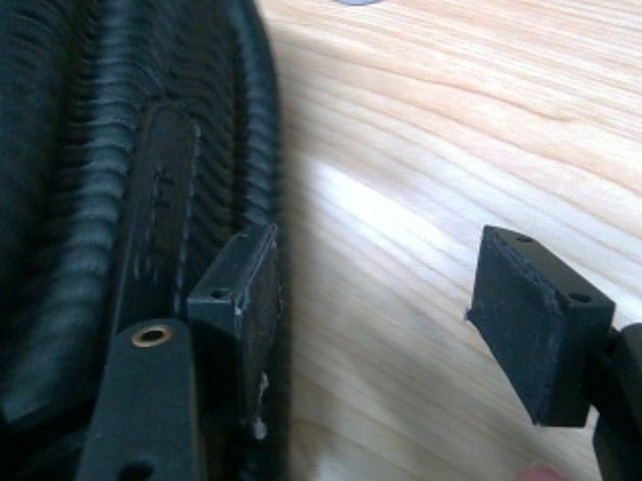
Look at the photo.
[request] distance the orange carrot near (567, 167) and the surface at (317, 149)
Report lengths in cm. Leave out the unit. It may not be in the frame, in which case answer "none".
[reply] none
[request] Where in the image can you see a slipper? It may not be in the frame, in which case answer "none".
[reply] (61, 151)
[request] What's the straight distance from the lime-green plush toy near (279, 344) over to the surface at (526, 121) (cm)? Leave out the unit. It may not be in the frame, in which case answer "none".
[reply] none
